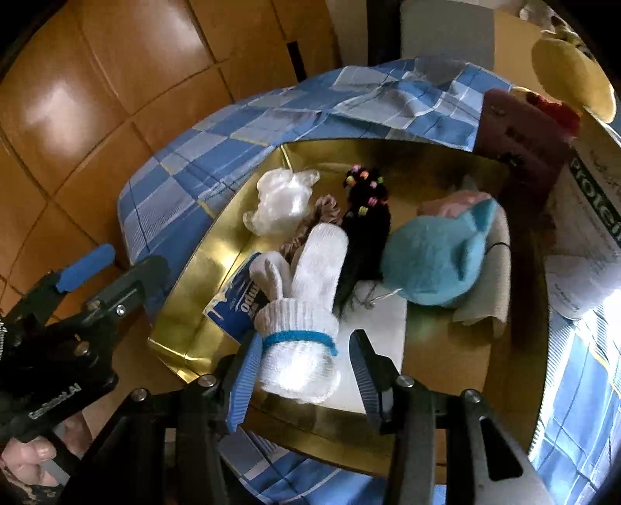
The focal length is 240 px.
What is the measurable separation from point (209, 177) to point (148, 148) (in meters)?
0.538

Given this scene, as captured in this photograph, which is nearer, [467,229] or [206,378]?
[206,378]

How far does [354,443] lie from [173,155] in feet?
2.288

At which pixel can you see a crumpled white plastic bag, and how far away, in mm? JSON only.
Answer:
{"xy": [280, 202], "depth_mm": 222}

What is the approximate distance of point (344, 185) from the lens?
23.2cm

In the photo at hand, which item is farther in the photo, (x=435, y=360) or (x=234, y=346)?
(x=234, y=346)

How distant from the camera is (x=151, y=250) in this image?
0.303 m

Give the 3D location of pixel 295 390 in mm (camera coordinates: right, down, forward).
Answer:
(-5, 66, 121)

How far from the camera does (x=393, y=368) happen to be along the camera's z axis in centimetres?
8.4

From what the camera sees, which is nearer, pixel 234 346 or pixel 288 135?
pixel 234 346

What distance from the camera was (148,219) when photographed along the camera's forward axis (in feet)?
1.179

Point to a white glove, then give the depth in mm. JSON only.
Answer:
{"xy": [307, 295], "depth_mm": 147}

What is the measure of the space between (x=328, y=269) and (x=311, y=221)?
87 mm

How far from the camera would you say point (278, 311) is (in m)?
0.135

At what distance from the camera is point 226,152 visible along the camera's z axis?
0.412 meters

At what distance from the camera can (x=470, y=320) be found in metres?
0.135

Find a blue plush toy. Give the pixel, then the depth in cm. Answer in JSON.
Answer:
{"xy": [431, 252], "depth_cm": 12.0}

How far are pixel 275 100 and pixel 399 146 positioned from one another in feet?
1.689

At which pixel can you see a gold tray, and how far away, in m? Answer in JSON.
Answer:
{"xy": [183, 322], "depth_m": 0.189}

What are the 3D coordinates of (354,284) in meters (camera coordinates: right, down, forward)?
(0.035, 0.009, 0.166)

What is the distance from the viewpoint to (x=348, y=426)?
0.442 ft

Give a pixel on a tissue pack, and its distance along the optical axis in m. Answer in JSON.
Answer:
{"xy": [237, 307], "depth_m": 0.180}
